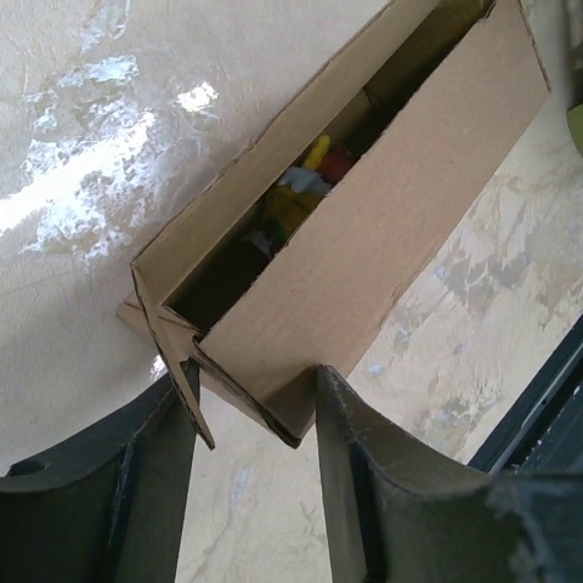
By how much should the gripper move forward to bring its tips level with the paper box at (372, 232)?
0.037 m.
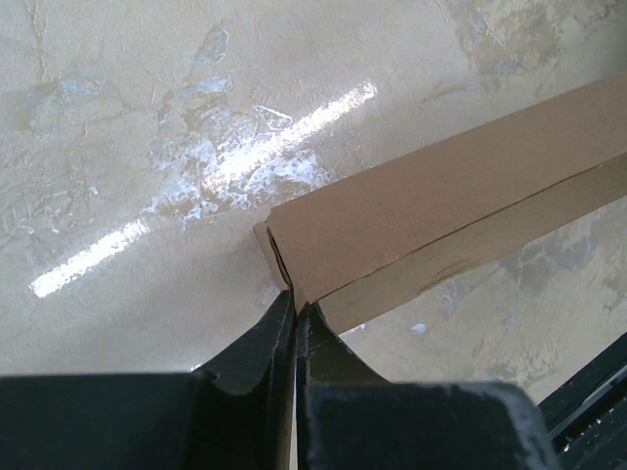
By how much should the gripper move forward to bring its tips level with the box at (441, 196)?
0.031 m.
